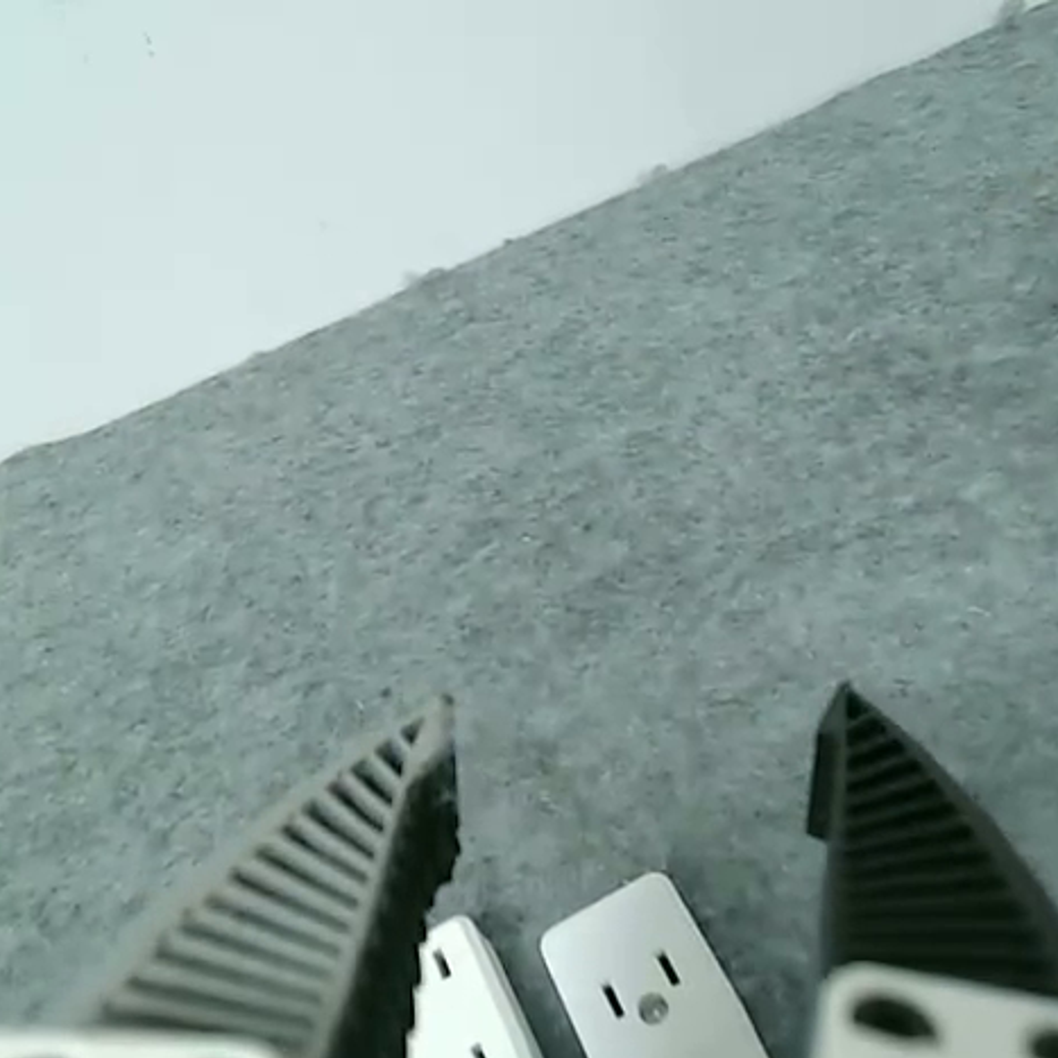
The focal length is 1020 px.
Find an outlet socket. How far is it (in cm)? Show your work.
Position in the image: (630, 997)
Edge pixels: (583, 1045), (725, 974)
Apparent size = sqrt((725 - 583)^2 + (1045 - 974)^2) = 159 px
Real size: about 2.9 cm
Distance = focal length * real size / apparent size = 1020 * 2.9 / 159 = 18.6 cm
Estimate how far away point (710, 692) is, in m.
0.26
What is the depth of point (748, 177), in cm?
42.6
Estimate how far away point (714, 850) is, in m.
0.23
